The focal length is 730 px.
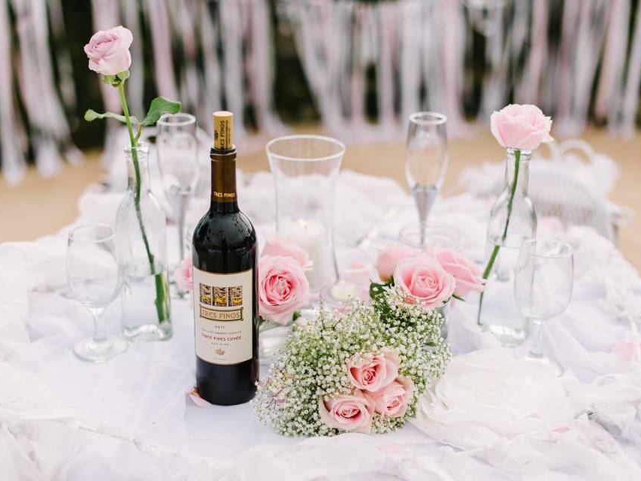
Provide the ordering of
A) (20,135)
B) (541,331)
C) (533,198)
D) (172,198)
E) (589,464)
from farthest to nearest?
(20,135) → (533,198) → (172,198) → (541,331) → (589,464)

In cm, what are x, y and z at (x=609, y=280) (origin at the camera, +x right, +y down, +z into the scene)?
(57, 8, 145)

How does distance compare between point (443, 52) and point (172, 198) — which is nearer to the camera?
point (172, 198)

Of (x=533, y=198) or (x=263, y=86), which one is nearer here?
(x=533, y=198)

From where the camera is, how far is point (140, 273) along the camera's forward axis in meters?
1.22

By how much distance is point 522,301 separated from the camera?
3.72ft

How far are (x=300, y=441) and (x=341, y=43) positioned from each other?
3.64 metres

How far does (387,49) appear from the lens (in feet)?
14.6

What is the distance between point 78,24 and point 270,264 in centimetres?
331

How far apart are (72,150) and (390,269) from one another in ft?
11.3

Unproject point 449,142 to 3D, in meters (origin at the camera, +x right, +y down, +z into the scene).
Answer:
(0.80, -0.60, 4.51)

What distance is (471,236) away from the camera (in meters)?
1.63

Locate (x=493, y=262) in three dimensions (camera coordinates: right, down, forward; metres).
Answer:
(0.29, 0.04, 1.23)

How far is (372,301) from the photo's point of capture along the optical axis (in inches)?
43.9

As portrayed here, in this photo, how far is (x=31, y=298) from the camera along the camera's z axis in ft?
4.44

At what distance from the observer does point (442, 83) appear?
4.60 metres

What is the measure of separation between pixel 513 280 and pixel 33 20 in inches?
127

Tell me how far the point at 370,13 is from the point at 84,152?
6.19 ft

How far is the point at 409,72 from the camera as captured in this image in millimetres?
4501

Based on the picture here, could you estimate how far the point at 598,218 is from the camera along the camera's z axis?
2.01 m

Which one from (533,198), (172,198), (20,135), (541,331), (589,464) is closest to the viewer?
(589,464)

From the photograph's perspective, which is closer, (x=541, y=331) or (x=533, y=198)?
(x=541, y=331)

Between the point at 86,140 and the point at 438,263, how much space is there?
12.1ft
